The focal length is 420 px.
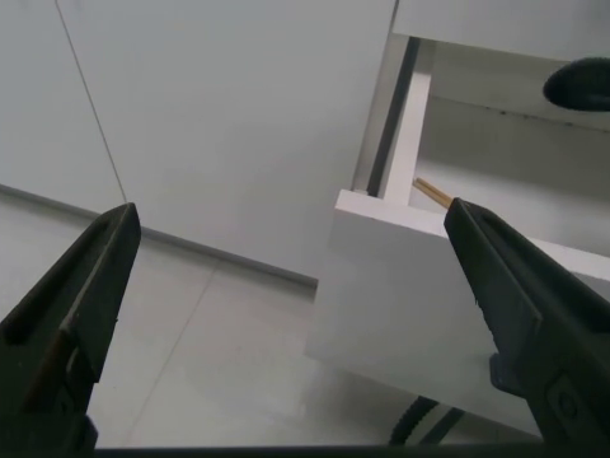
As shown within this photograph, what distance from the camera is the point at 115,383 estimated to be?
2.124 feet

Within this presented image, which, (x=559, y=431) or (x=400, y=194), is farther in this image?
(x=400, y=194)

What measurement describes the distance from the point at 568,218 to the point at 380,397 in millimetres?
376

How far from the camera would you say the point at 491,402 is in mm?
380

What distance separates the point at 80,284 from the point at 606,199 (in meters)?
0.598

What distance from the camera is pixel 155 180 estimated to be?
0.632 meters

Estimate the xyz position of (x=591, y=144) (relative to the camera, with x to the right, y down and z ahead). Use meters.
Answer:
(0.373, -0.111, 0.579)

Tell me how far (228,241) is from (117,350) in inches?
10.75

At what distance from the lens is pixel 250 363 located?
689 millimetres

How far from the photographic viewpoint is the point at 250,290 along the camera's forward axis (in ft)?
2.539

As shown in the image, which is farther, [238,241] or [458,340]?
[238,241]

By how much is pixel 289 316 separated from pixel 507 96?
482 mm

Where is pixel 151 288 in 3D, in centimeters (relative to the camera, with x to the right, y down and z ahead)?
(-29.3, 11.2, 76.0)

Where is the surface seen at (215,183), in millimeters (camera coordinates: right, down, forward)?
(-135, -67, 604)

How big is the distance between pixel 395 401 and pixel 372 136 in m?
0.426

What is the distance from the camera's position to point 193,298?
0.755 m

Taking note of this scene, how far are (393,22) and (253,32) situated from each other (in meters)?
0.141

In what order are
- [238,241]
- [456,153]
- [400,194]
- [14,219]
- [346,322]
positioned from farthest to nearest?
1. [14,219]
2. [238,241]
3. [456,153]
4. [346,322]
5. [400,194]

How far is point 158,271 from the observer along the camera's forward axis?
0.784m

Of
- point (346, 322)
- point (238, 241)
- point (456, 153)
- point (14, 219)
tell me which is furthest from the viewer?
point (14, 219)

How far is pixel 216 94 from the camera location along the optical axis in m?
0.495

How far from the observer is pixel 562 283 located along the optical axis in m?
0.095

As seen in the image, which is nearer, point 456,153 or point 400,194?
point 400,194
